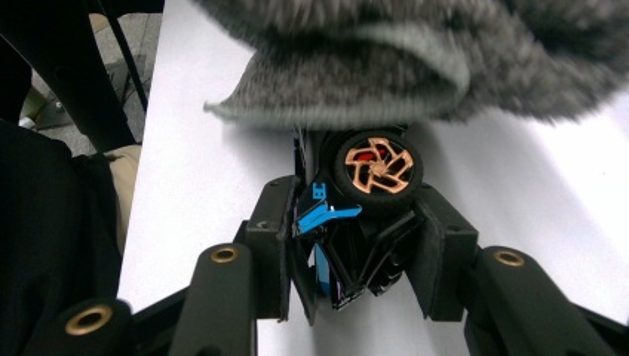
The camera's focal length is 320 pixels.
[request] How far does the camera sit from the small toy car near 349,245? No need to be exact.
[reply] Around 8 centimetres.
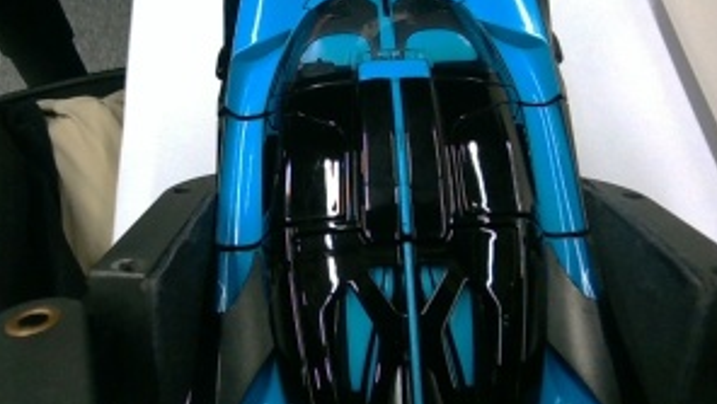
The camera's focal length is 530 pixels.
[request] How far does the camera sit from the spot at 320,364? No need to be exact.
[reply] Around 7 centimetres.
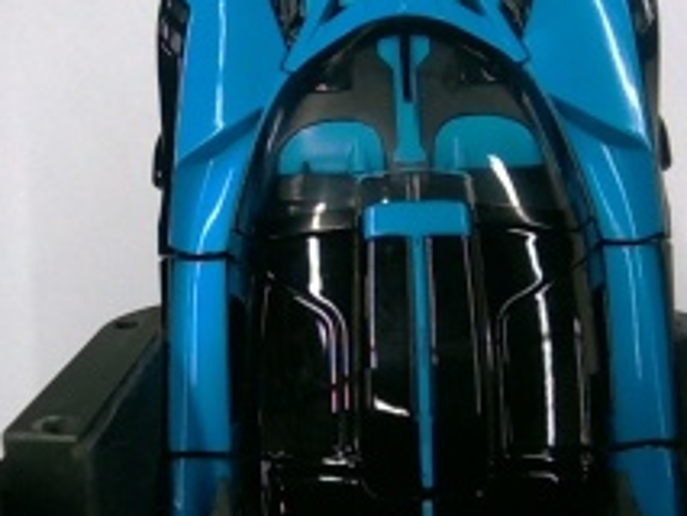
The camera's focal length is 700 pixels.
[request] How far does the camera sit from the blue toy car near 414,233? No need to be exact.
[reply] Around 8 centimetres.
